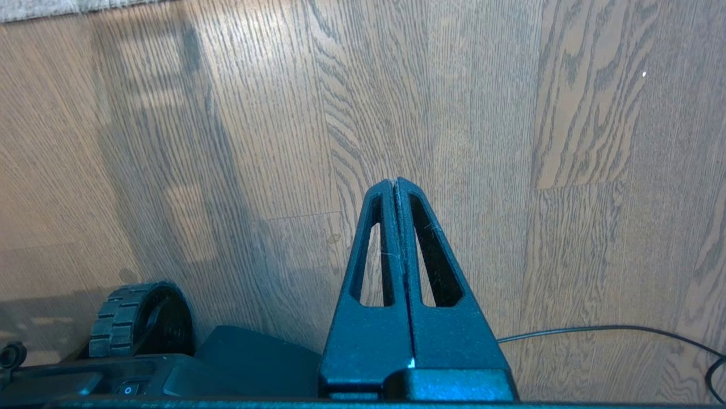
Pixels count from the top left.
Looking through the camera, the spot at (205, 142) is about 45.5 centimetres away.
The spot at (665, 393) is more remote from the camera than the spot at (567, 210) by 15.1 centimetres.
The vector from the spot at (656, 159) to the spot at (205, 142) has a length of 56.9 centimetres.
